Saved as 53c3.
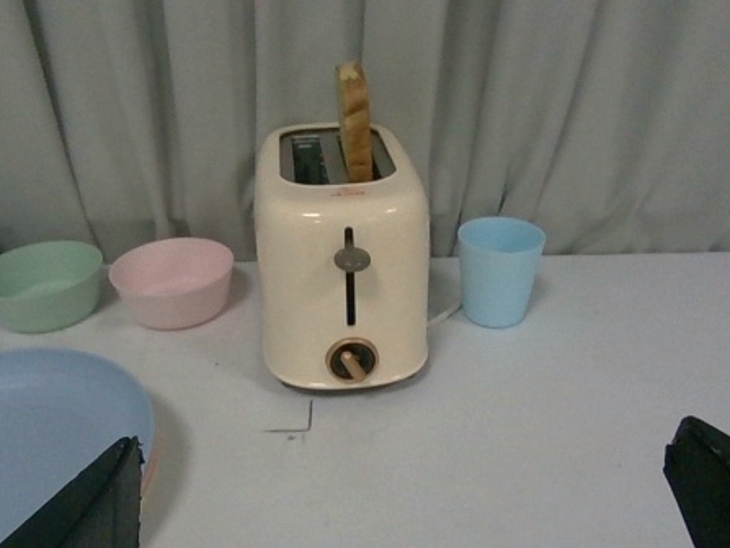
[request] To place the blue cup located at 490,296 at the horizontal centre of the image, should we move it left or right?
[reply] left
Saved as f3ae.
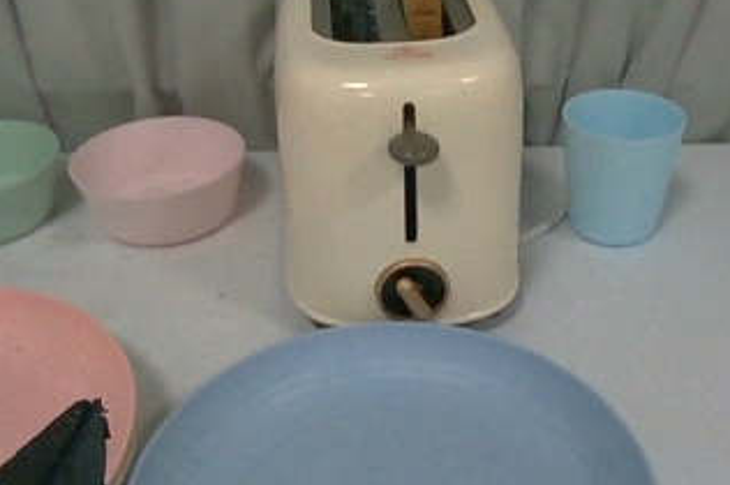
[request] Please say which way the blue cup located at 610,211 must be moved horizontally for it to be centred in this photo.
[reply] left
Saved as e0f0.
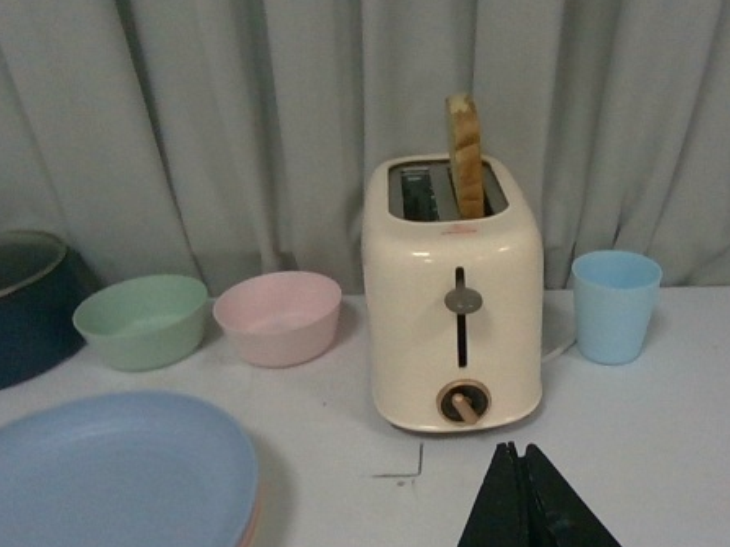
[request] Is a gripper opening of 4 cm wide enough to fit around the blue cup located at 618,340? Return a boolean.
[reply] False
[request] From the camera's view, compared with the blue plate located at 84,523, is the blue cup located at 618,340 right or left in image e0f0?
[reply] right
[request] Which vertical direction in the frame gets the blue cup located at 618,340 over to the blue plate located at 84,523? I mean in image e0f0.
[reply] down
